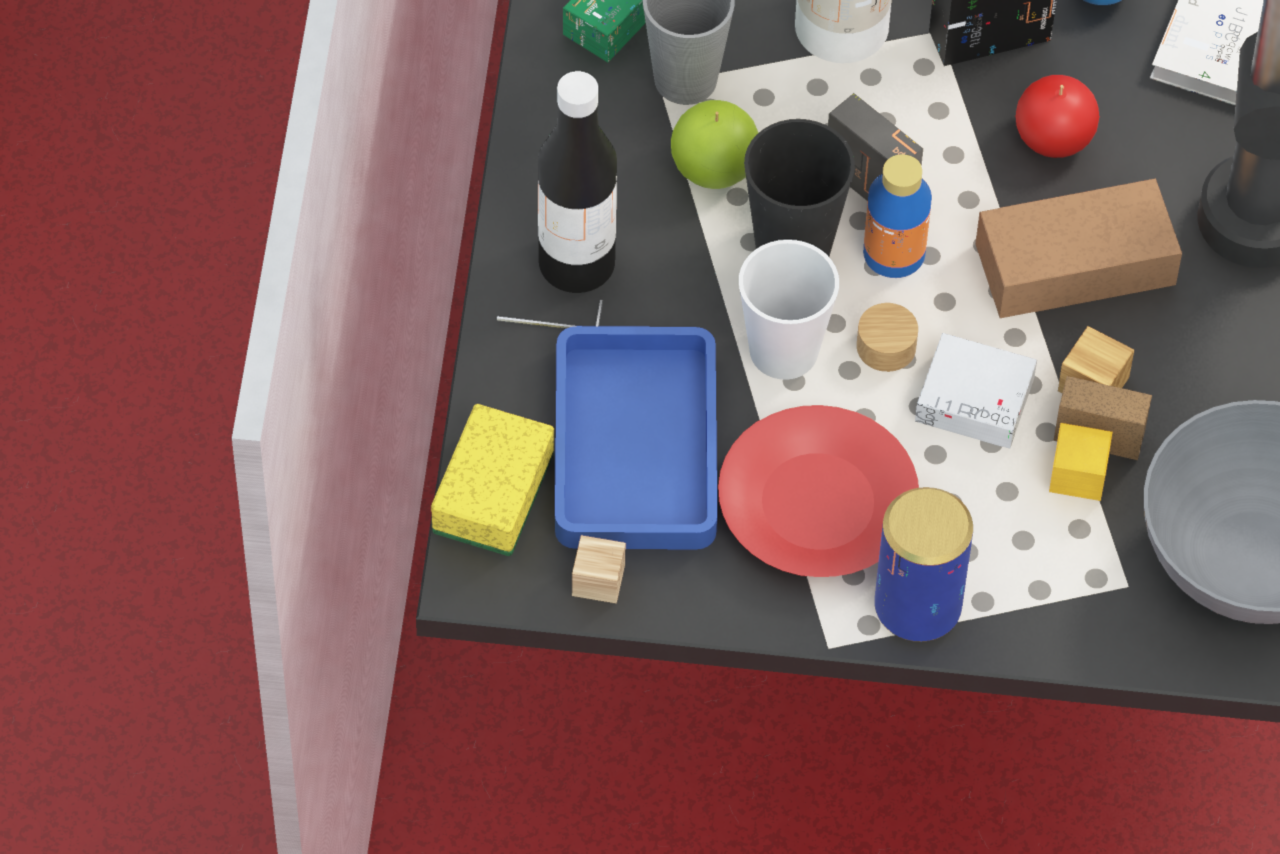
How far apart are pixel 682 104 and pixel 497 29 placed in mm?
1191

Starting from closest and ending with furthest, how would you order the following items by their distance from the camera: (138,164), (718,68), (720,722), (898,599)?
(898,599), (718,68), (720,722), (138,164)

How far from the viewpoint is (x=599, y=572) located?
3581 mm

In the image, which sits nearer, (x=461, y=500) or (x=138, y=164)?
(x=461, y=500)

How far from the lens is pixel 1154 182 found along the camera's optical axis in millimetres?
3758

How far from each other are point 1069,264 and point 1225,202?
14.4cm

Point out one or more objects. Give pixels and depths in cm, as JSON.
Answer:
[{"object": "cube", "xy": [1097, 360], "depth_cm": 367.7}, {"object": "hex key", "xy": [552, 324], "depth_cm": 373.3}]

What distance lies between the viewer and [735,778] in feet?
14.943

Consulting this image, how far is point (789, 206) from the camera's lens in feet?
12.005

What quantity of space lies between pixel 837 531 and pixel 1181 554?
0.259 metres

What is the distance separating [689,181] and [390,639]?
0.866m

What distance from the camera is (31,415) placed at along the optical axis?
4757 millimetres

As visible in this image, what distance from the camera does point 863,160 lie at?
3762mm

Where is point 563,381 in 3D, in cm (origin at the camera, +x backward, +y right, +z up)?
(-368.0, -5.8, 3.5)

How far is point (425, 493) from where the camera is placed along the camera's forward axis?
4716 millimetres

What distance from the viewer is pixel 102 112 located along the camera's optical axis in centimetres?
495.1

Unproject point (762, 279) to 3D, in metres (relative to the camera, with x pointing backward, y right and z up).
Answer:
(-3.686, 0.094, 0.113)
